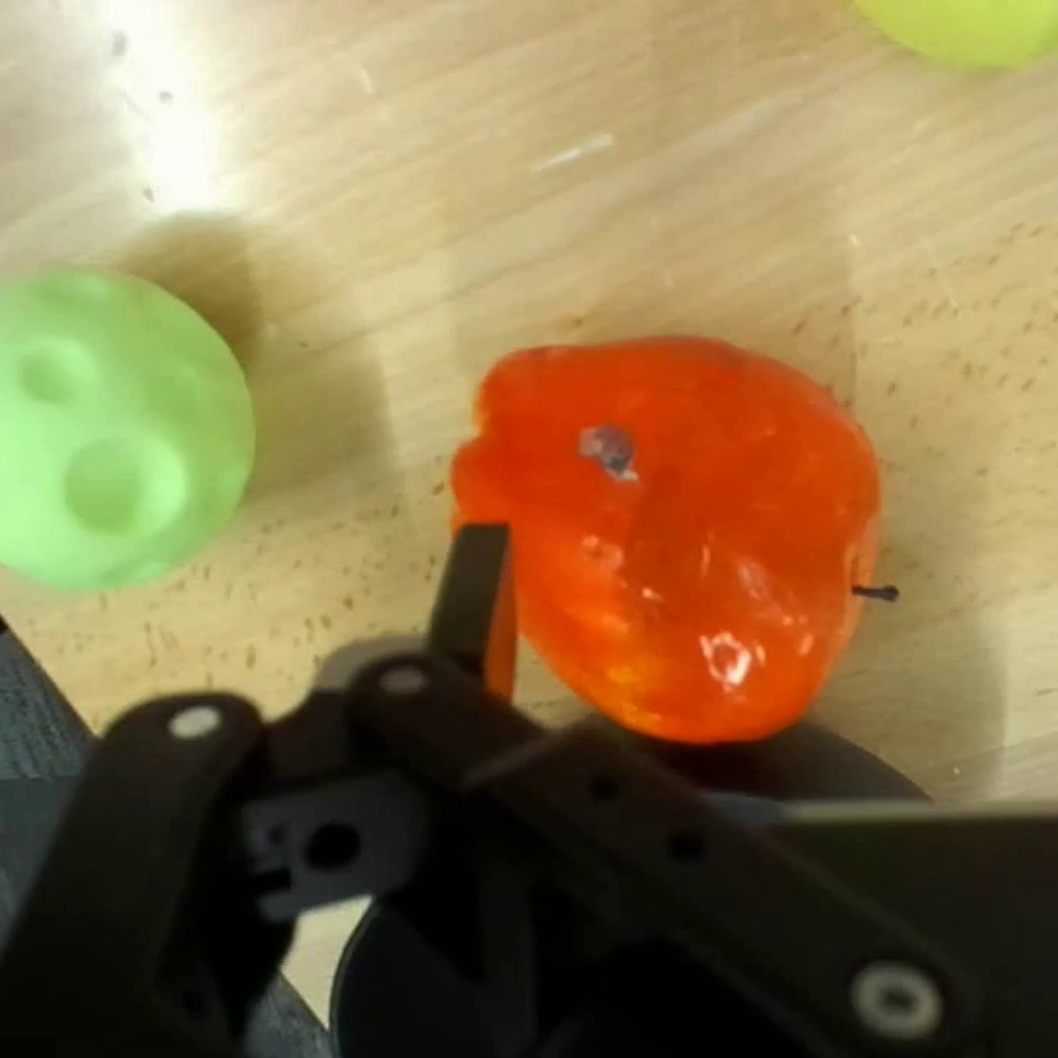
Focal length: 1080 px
Width of the red-orange fruit @ (672, 537) greater than 0.04m?
A: Yes B: No
Answer:
A
Quick one: depth of the red-orange fruit @ (672, 537)?
A: 0.181m B: 0.871m C: 0.398m
Answer:
A
